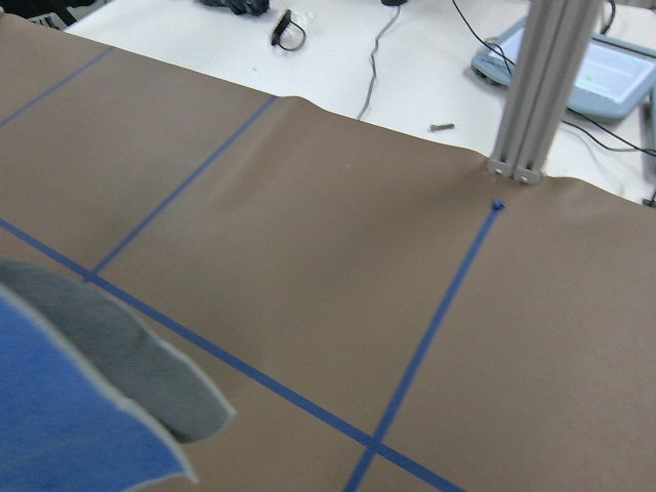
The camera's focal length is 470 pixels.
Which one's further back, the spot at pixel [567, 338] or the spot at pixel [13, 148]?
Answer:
spot at pixel [13, 148]
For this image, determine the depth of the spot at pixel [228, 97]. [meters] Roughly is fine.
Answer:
0.70
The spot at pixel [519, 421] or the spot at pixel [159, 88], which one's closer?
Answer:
spot at pixel [519, 421]
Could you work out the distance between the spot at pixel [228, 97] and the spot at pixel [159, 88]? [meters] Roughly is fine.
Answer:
0.12
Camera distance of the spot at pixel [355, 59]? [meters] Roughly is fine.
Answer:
0.86
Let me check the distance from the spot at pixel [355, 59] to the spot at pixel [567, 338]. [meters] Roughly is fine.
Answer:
0.62
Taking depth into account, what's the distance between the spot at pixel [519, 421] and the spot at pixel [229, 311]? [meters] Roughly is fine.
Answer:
0.30
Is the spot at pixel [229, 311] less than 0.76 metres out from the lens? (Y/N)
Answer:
Y
